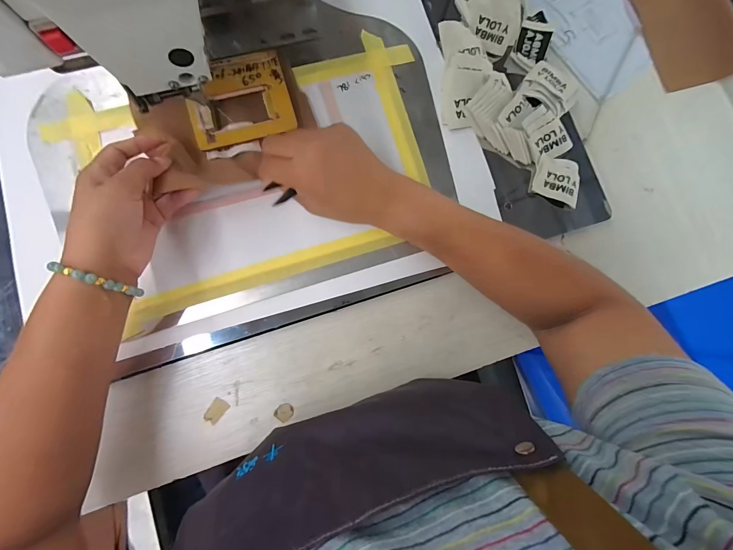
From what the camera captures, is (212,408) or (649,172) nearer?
(212,408)

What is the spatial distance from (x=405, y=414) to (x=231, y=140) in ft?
1.049

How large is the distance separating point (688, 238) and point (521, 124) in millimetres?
257

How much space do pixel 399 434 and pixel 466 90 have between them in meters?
0.368

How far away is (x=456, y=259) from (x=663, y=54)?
0.493 metres

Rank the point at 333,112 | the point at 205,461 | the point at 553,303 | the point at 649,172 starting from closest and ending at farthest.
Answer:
the point at 553,303 < the point at 205,461 < the point at 333,112 < the point at 649,172

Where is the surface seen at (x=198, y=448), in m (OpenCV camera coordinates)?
(-0.170, 0.176, 0.320)

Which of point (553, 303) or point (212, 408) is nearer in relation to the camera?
point (553, 303)

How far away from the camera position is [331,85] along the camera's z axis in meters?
0.373

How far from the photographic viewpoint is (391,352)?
0.353m

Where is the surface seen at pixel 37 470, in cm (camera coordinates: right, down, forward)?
(-23.6, 14.0, 22.7)

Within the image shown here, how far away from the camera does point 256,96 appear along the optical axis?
34.4cm

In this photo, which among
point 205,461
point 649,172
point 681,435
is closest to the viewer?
point 681,435

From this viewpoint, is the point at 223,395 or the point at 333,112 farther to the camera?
the point at 333,112

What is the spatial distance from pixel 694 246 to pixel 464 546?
453mm

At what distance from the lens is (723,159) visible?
1.351 ft

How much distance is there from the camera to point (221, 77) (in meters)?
0.340

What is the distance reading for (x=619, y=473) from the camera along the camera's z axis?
0.180 m

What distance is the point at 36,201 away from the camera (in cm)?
33.3

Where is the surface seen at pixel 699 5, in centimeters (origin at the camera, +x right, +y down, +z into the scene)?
(45.7, -37.0, 43.5)

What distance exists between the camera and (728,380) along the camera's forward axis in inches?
24.24

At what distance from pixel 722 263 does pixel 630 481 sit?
0.383 meters

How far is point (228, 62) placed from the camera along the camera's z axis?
1.112 ft
